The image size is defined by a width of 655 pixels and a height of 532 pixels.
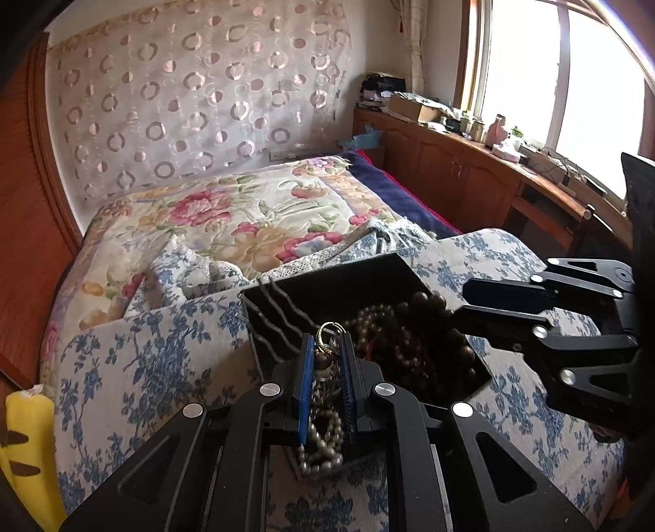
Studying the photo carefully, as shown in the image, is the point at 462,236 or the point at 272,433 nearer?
the point at 272,433

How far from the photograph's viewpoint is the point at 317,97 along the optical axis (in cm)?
160.0

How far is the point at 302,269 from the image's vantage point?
636 millimetres

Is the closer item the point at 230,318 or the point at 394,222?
the point at 230,318

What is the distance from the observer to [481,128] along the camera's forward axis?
117.6cm

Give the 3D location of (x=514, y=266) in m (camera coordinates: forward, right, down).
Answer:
(0.290, 0.269, -0.017)

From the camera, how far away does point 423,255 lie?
11.40 inches

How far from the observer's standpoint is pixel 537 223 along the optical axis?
880mm

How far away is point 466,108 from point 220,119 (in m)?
1.832

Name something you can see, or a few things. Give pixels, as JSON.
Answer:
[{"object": "gold ring", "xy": [330, 332]}, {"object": "pearl string", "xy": [324, 442]}]

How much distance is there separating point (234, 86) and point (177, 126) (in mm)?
488

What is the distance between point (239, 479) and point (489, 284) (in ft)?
0.485

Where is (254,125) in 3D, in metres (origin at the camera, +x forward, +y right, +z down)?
(1.589, -0.546, -1.156)

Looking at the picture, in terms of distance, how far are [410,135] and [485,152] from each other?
1.908ft

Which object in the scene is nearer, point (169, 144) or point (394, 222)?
point (394, 222)

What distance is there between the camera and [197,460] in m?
0.050

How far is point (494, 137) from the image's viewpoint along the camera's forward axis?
1.074m

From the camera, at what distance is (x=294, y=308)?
0.164m
